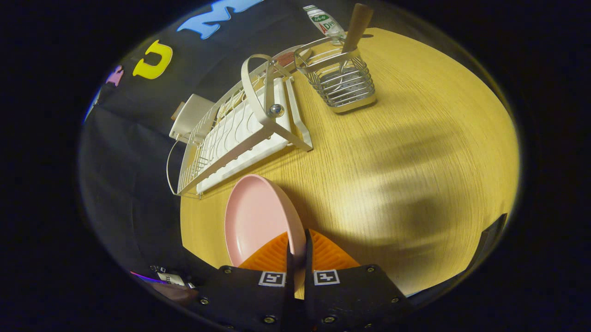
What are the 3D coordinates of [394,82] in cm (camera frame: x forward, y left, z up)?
(15.2, -14.0, 15.4)

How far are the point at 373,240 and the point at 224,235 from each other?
27.1cm

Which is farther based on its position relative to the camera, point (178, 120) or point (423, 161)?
point (178, 120)

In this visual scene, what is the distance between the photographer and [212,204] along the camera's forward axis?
30.9cm

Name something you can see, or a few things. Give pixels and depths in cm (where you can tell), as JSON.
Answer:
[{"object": "table", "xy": [415, 161], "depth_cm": 11.9}, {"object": "small bottle", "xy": [326, 21]}, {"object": "rack", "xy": [240, 133], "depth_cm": 32.4}, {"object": "basket", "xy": [343, 85], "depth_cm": 15.3}, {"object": "spoon", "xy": [357, 25]}]

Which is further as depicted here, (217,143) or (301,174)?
(217,143)

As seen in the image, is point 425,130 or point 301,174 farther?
point 301,174

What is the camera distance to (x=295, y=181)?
0.638 feet

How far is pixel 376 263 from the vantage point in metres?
0.106

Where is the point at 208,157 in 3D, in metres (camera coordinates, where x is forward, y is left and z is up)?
(0.396, 0.276, 0.049)

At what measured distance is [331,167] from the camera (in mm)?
172

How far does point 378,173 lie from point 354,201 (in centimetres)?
4.1

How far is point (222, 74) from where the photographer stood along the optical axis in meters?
0.467

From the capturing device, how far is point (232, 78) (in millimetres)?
506

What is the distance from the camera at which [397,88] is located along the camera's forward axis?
0.147 metres

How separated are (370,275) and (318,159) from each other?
0.154 m

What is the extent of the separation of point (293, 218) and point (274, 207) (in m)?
0.059

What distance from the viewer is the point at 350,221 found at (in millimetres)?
139
